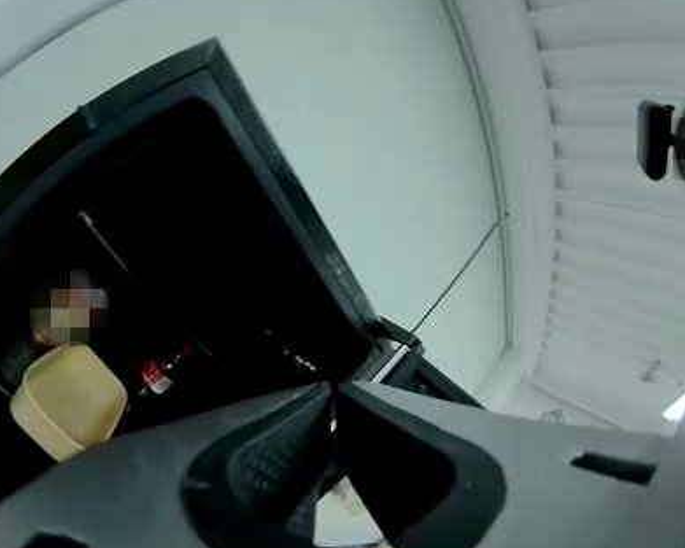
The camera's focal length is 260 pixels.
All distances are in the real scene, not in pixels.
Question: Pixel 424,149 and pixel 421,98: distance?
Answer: 24.0 cm.

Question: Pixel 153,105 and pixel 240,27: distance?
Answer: 75.7 cm.

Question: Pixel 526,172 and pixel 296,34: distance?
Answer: 161.5 cm.

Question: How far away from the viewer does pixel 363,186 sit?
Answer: 99.8 cm.

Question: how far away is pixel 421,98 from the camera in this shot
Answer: 105.3 cm.

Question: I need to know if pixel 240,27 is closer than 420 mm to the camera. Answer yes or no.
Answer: No.

